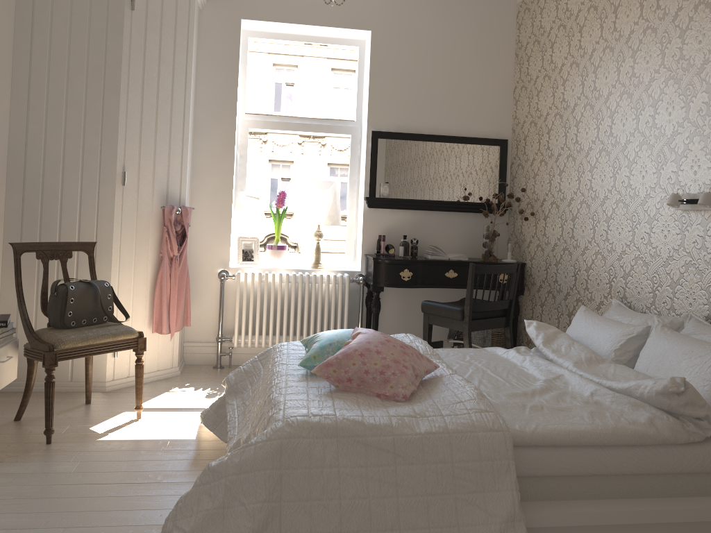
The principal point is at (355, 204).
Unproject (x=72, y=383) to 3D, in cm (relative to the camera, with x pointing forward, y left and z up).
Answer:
(359, 166, -105)

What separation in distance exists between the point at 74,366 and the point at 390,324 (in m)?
2.13

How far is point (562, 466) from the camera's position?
6.13 ft

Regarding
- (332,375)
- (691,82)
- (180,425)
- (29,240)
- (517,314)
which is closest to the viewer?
(332,375)

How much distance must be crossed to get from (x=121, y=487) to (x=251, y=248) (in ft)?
7.29

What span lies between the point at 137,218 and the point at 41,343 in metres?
1.08

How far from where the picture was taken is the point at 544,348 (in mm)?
2778

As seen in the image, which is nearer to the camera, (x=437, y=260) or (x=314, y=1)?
(x=437, y=260)

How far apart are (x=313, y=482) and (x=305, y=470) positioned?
0.04 metres

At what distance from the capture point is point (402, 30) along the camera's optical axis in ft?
15.0

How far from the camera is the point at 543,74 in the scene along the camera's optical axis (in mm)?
4205

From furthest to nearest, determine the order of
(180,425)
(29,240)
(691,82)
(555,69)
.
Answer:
(555,69)
(29,240)
(180,425)
(691,82)

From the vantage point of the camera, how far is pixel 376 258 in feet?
13.7

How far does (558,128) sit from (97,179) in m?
2.88

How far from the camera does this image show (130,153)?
146 inches

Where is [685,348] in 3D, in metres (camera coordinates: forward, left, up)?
(2.25, -1.21, -0.53)

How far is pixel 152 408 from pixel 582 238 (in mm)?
2621

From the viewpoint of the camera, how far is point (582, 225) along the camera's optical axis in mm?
3601

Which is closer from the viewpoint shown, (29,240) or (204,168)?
(29,240)

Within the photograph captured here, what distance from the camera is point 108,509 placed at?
7.31ft

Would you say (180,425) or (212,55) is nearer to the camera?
(180,425)

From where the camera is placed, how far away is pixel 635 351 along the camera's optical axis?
2.59 meters

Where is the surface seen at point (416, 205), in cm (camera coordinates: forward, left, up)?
(454, -45, -1)
